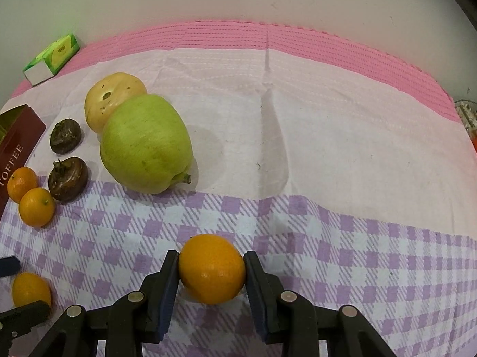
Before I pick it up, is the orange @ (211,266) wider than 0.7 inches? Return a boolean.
True
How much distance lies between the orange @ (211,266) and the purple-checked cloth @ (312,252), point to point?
6.2 centimetres
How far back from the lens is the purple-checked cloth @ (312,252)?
11.4 centimetres
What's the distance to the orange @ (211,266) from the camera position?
9.8 centimetres
